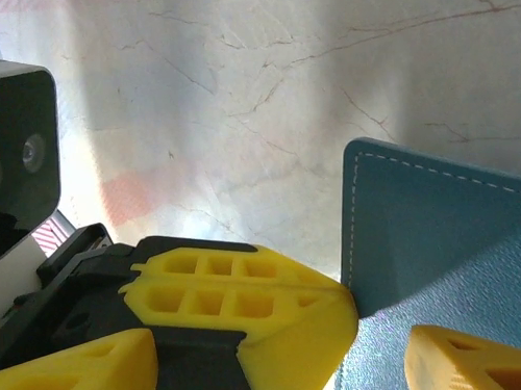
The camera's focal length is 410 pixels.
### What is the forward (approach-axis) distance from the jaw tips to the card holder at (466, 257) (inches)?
Approx. 0.5 in.

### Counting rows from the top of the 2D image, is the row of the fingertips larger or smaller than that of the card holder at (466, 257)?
Larger.

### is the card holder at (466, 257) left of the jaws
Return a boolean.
False

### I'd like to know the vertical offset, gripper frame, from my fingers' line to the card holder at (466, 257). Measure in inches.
Up 0.6 in.

